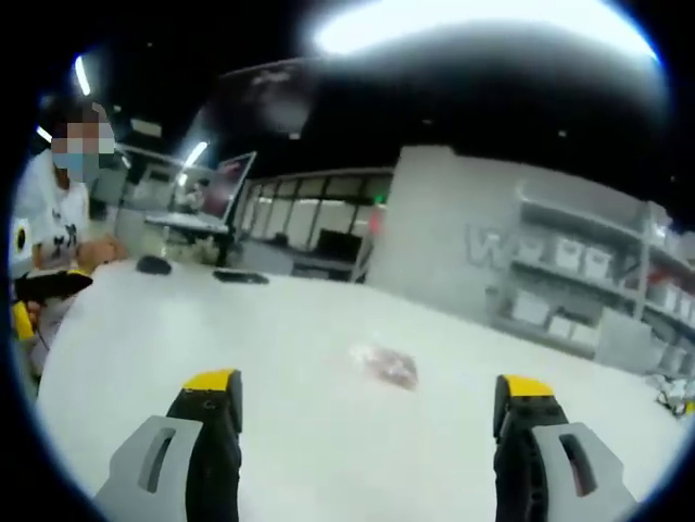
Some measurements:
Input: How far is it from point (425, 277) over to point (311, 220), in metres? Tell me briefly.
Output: Approximately 2.84 m.
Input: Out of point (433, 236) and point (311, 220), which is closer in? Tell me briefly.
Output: Point (433, 236).
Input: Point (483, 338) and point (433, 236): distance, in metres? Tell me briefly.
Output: Somewhere around 2.57 m.
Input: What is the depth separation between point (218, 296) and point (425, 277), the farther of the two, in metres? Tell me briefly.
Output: Around 2.65 m deeper.
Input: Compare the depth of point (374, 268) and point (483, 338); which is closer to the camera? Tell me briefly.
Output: Point (483, 338) is the nearer one.
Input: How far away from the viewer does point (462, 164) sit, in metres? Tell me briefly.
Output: It's 2.95 m away.
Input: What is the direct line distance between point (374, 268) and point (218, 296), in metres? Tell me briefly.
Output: Best guess: 3.03 m.
